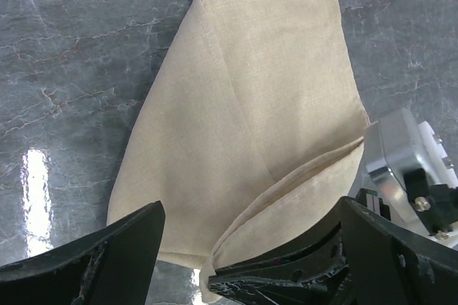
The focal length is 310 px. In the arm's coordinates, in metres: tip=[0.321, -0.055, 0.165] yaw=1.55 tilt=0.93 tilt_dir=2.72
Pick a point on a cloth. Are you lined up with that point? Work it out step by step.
Cloth: pixel (245, 144)
Going straight down, the gripper lands at: (175, 182)
Offset right in the image ~ 0.072 m
Offset up in the image ~ 0.036 m
Image right, in the arm's axes = (cos(yaw), sin(yaw)) = (cos(1.55), sin(1.55)) = (0.021, 1.000)
Image up, in the arm's axes = (-sin(yaw), cos(yaw)) = (-1.000, 0.021)
Move = offset right * image right + offset up * image up = 0.072 * (0.021, 1.000) + 0.036 * (-1.000, 0.021) = (-0.034, 0.073) m
New position = tip + move = (0.321, -0.055) + (-0.034, 0.073) = (0.287, 0.018) m
Length of the move = sqrt((-0.034)**2 + 0.073**2) = 0.081 m
Lined up (within 0.02 m)? 0.081 >= 0.02, so no
